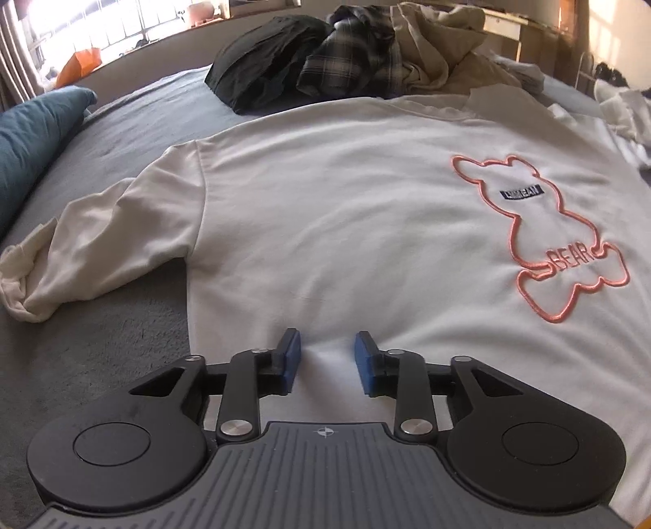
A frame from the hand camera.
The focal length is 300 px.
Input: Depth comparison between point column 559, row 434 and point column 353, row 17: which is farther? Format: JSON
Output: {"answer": "point column 353, row 17"}
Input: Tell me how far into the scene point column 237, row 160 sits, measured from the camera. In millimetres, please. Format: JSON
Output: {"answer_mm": 274}
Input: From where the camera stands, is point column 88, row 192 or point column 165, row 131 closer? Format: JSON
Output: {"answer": "point column 88, row 192"}
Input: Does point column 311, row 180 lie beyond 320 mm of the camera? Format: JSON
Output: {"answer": false}
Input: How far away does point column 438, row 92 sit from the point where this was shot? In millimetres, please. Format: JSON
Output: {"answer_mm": 343}
